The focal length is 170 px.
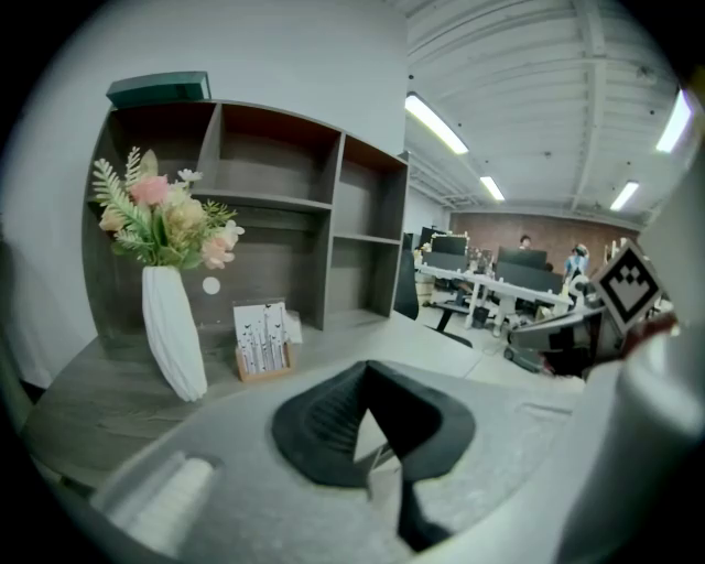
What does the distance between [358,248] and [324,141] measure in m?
0.362

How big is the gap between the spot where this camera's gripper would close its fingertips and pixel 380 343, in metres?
0.335

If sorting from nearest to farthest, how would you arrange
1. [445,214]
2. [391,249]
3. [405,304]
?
[391,249] → [405,304] → [445,214]

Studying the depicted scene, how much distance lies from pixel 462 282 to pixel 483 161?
2.241m

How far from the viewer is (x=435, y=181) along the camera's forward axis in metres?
3.307

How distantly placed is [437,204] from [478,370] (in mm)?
4438

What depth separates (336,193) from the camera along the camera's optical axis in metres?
0.379

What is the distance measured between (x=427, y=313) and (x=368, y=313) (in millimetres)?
2235

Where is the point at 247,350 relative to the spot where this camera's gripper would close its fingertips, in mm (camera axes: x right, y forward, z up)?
(-202, 137, -71)

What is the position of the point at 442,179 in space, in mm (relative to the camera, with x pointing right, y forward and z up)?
(1857, 3108, 2228)

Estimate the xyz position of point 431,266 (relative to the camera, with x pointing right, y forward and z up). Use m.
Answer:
(1.172, 2.527, 0.223)

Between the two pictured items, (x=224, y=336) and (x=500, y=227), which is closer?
(x=224, y=336)

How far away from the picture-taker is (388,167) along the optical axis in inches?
20.33

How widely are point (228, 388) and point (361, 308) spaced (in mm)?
505

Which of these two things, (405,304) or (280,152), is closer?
(280,152)

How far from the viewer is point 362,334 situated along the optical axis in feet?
1.502

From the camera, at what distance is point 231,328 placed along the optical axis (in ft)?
1.253

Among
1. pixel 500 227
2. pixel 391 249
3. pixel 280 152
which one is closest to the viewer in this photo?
pixel 280 152

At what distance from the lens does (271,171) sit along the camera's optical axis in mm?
385

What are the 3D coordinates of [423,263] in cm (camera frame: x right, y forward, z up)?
(109.0, 264.9, 26.8)

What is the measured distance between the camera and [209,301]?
0.372m

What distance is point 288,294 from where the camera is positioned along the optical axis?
49.1cm

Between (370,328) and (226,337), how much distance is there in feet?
1.306

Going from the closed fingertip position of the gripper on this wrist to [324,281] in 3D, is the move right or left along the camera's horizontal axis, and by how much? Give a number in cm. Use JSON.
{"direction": "left", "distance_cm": 9.5}

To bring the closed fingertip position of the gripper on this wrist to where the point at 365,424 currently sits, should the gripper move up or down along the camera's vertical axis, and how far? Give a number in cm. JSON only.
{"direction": "down", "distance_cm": 15.5}

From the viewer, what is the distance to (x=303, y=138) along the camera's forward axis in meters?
0.364

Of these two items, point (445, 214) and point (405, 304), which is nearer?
point (405, 304)
